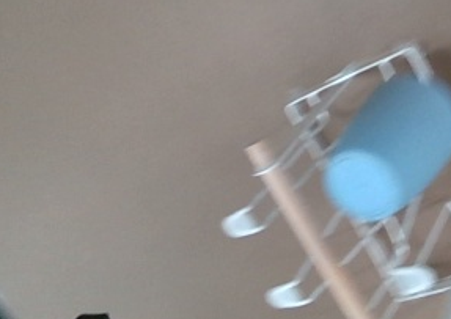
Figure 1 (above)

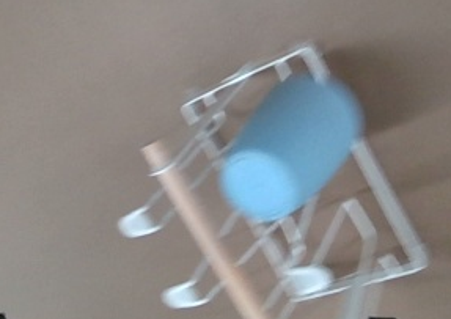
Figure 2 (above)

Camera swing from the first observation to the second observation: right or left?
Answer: Right.
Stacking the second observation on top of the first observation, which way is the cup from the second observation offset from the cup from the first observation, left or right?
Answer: Left.
